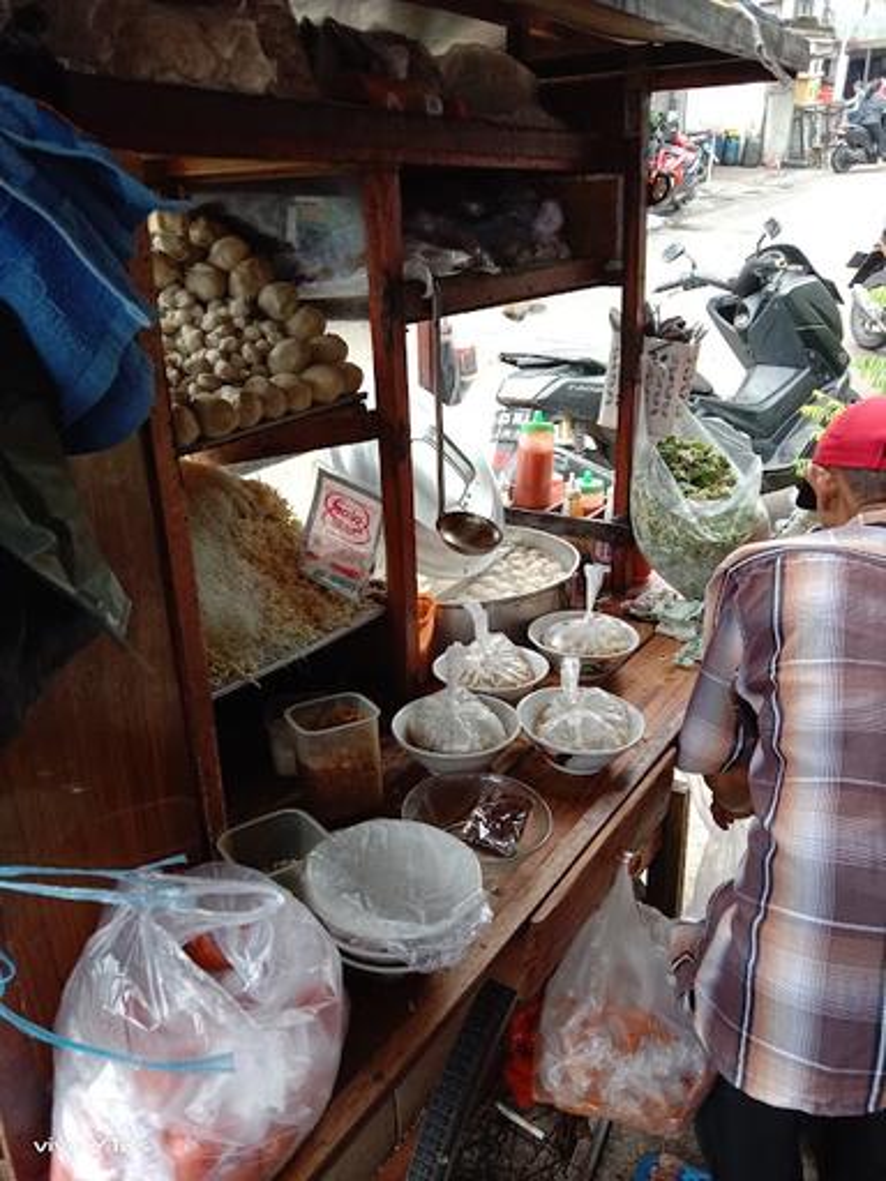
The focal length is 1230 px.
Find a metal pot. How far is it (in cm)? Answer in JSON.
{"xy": [513, 605], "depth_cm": 195.8}
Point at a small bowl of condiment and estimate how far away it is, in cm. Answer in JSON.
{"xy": [483, 813], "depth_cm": 162.2}
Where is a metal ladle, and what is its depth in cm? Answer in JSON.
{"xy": [453, 520], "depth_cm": 188.0}
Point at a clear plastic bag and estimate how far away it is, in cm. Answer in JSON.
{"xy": [619, 1025], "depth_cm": 168.9}
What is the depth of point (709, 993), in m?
1.537
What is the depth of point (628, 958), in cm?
172.3
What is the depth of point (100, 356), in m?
1.044
